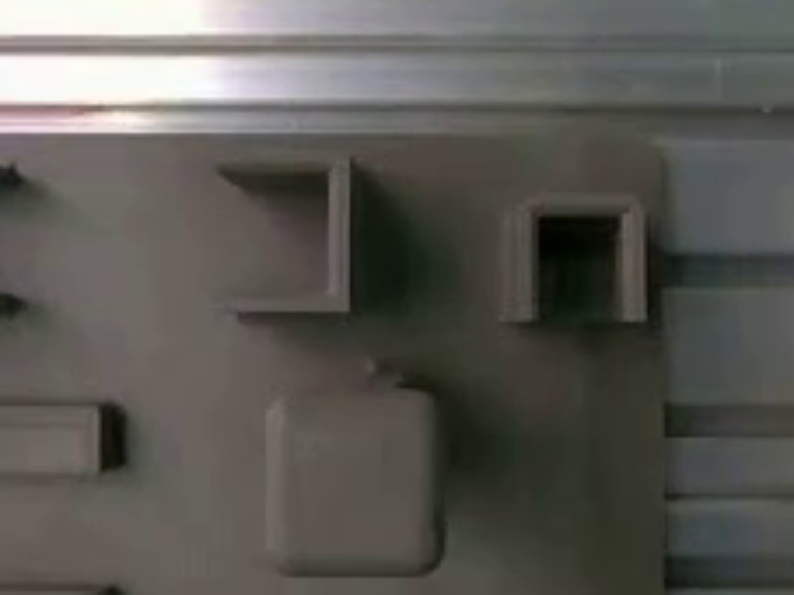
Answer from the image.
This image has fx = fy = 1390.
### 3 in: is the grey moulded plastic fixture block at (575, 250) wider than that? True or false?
False.

